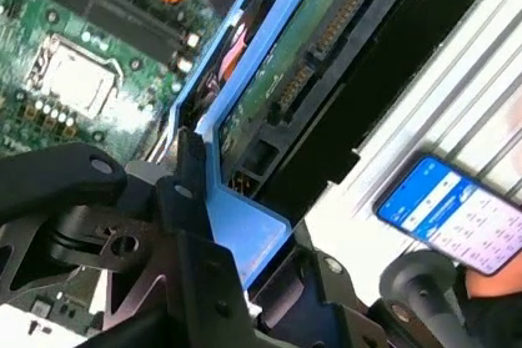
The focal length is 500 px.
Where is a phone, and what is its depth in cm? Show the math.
Position in the image: (435, 202)
Endpoints: (439, 251), (478, 183)
Apparent span = √((478 - 439)² + (251 - 183)²) = 78 px
Actual span ≈ 7.9 cm
Distance from the camera = focal length × actual span / apparent span = 500 × 7.9 / 78 = 50.6 cm
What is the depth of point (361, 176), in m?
0.47
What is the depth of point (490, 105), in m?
0.44
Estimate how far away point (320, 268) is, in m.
0.12
